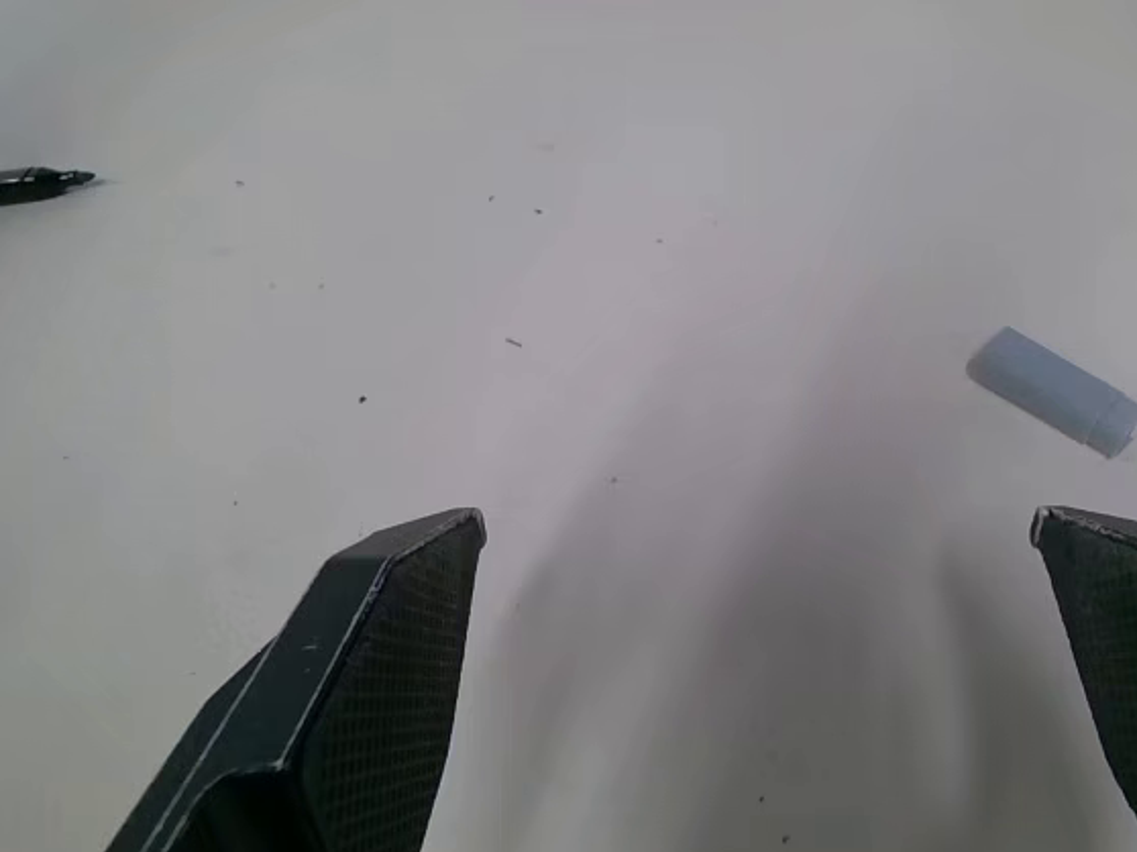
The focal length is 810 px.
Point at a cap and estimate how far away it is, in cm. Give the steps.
Location: (1054, 390)
Endpoints: (980, 347), (1133, 437)
Span in the image = √((1133 − 980)² + (437 − 347)²) = 178 px
Physical span ≈ 3.2 cm
Depth = focal length × physical span ÷ span in the image = 810 × 3.2 ÷ 178 = 14.6 cm
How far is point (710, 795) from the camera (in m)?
0.12
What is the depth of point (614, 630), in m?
0.14
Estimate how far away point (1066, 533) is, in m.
0.10
